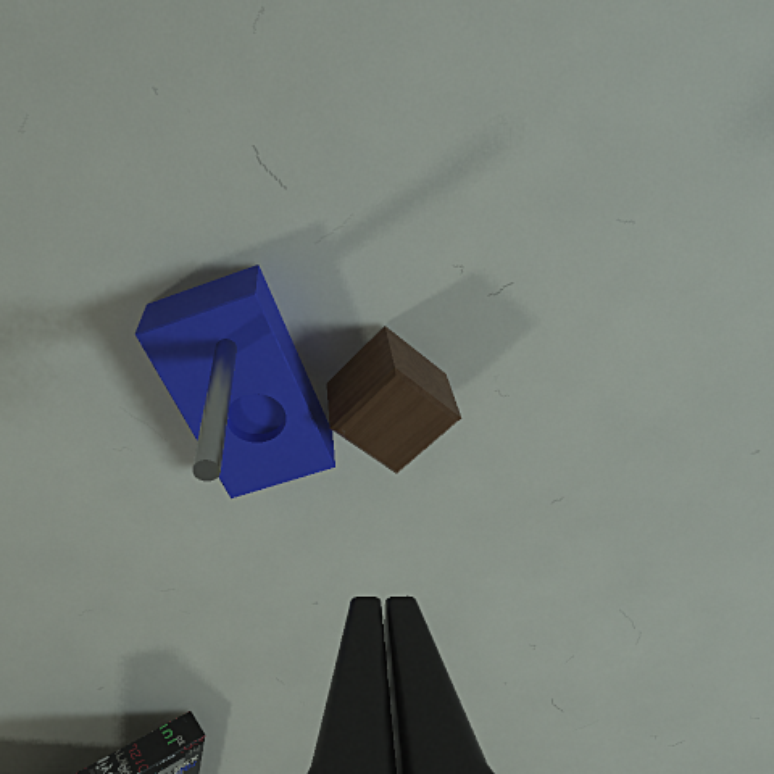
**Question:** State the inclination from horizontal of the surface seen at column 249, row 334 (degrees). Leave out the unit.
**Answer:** 0

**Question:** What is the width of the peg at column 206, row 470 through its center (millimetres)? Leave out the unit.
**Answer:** 6

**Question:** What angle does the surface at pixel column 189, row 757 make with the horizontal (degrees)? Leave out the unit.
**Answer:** 35

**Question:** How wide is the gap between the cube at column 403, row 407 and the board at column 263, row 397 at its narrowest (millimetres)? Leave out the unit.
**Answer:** 5

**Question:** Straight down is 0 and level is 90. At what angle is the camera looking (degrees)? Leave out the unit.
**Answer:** 34

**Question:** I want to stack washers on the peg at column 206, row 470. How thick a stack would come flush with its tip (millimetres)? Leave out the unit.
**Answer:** 53

